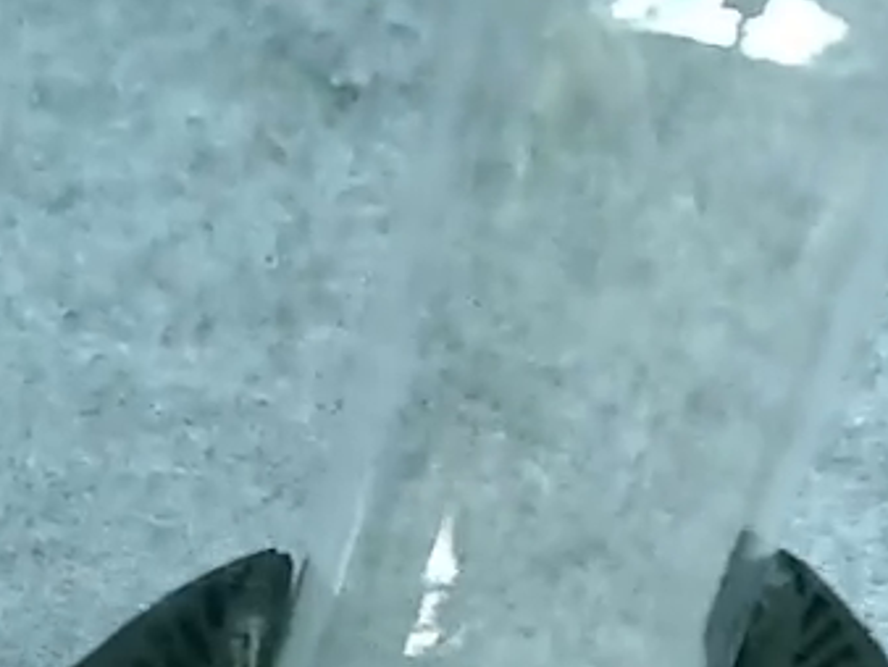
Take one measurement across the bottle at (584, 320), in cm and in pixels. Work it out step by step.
Real size ≈ 5.8 cm
Edges: (405, 275), (828, 382)
Size in pixels = √((828 − 405)² + (382 − 275)²) = 436 px
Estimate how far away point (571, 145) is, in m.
0.141
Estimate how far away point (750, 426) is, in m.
0.154
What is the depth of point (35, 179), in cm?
15.2
